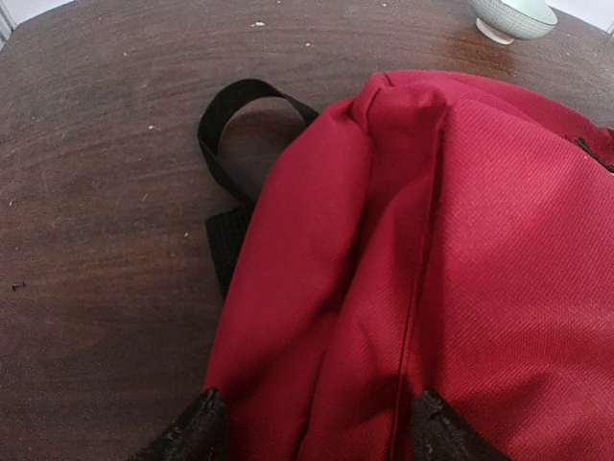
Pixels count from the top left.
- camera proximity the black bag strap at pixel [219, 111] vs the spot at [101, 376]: spot at [101, 376]
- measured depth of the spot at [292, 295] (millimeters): 108
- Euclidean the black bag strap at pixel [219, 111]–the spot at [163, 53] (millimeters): 106
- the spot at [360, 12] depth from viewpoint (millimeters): 267
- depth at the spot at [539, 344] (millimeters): 79
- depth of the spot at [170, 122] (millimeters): 201
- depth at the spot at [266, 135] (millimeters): 201
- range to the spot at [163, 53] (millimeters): 228
